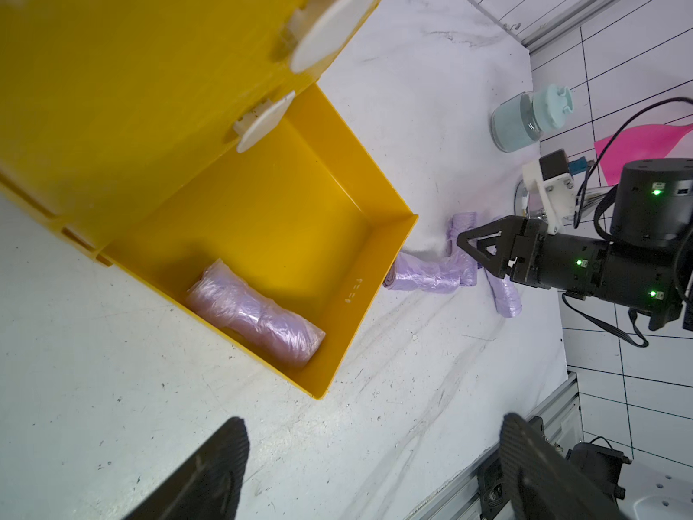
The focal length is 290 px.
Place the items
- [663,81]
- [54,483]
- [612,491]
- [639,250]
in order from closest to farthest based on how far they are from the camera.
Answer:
[54,483], [639,250], [612,491], [663,81]

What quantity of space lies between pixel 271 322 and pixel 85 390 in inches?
4.68

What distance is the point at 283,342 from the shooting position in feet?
0.768

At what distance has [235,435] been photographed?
90mm

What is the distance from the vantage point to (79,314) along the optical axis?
0.656 ft

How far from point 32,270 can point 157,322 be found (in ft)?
0.235

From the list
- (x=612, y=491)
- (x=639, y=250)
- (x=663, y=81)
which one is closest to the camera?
(x=639, y=250)

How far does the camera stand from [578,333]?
60.5 centimetres

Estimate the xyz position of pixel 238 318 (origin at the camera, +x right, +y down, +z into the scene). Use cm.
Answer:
(-7.8, 4.1, 22.0)

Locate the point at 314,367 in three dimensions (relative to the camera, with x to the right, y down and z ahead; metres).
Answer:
(-0.025, 0.082, 0.239)

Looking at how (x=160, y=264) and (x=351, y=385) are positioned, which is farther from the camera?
(x=351, y=385)

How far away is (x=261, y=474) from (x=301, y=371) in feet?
0.296

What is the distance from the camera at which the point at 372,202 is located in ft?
1.015

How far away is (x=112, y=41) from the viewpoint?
0.223 ft

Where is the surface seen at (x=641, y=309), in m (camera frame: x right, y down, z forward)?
(0.262, 0.041, 0.242)

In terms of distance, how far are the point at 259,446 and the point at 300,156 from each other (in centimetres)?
24.9

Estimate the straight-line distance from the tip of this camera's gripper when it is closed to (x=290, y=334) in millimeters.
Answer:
149

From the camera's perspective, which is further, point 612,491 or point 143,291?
point 612,491

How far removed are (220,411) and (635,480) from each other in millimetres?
471

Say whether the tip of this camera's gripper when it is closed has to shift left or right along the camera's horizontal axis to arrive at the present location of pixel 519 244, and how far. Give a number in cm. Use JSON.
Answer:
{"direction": "right", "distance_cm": 17.9}

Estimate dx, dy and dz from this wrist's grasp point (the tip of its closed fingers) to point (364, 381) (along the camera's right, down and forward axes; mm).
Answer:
(15, 73, 222)

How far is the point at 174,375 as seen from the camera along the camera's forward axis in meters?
0.224

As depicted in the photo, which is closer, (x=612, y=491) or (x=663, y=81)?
(x=612, y=491)

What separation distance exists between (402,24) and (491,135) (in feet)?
0.758

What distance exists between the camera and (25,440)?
7.22 inches

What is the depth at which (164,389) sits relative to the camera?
8.68 inches

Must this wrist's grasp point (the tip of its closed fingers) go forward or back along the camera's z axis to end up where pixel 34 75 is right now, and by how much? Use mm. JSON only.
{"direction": "back", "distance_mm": 31}
